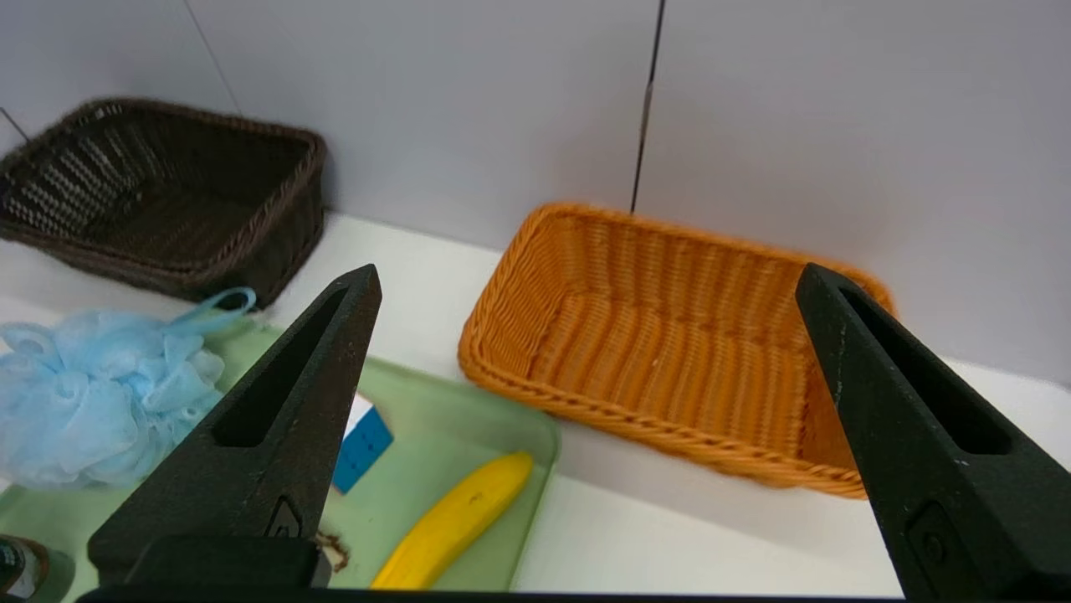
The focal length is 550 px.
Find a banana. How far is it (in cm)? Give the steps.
Location: (470, 507)
Edges: (434, 505), (471, 542)
Apparent size = sqrt((471 - 434)**2 + (542 - 505)**2) = 52 px
Actual size ~ 3.4 cm
Depth = focal length * actual size / apparent size = 550 * 3.4 / 52 = 36.0 cm
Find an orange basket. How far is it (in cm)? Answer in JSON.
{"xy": [633, 332], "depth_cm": 49.0}
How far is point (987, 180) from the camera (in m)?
0.355
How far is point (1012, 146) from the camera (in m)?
0.335
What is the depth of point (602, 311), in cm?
50.5
